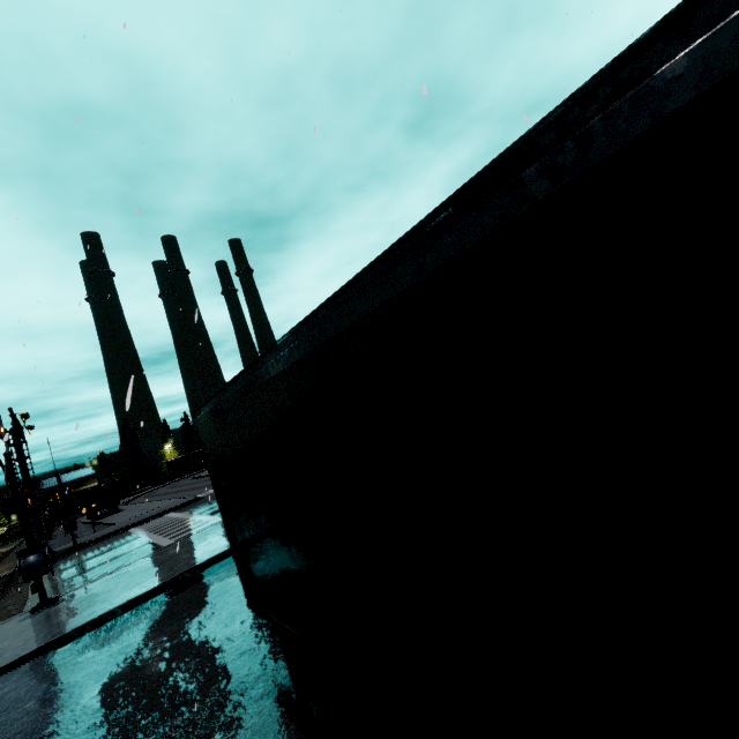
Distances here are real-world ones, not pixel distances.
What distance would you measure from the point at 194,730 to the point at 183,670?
1816 mm

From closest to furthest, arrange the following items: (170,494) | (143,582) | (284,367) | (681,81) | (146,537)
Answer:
(681,81), (284,367), (143,582), (146,537), (170,494)

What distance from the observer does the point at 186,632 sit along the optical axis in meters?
7.76

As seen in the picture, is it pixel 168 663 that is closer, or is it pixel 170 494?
pixel 168 663

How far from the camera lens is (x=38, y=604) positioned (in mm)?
11977

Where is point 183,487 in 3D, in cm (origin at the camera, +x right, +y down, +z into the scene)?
(-2654, 1685, 5259)

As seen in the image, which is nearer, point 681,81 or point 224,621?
point 681,81

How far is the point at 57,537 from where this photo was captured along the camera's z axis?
1623 inches

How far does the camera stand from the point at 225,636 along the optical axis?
7.01 m

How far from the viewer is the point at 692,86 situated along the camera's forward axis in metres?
0.93

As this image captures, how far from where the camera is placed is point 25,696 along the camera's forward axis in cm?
663

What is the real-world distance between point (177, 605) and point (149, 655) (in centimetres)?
240

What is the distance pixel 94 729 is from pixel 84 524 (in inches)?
2195

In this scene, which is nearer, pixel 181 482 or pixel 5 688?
pixel 5 688

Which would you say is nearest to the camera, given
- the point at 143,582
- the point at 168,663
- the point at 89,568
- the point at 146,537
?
the point at 168,663

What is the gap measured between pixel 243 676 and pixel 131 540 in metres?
19.8

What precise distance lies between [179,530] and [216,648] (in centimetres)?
1447

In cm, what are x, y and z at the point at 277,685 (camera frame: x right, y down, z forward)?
(-129, 442, 518)

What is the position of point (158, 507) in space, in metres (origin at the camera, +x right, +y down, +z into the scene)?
(-18.43, 12.07, 32.31)

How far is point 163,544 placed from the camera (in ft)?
55.1

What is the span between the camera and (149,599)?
34.7 ft

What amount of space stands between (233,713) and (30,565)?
36.6 ft

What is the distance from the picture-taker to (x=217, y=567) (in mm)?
11406
